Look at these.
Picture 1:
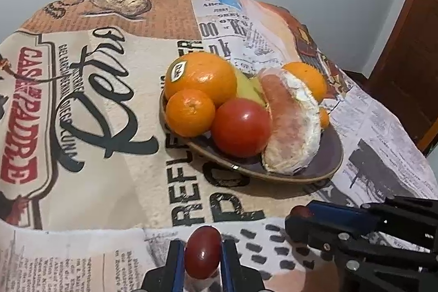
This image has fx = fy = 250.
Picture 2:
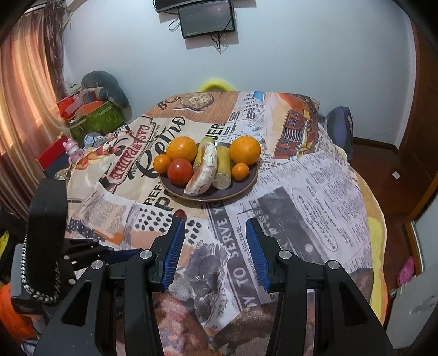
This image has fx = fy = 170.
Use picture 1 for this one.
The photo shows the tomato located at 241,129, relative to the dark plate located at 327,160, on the left.
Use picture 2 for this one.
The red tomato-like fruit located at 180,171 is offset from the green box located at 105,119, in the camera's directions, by 95.4 centimeters right, 56.7 centimeters down and 98.9 centimeters back.
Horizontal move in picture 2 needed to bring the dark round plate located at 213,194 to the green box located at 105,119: left.
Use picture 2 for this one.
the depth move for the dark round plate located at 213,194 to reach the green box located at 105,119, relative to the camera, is farther
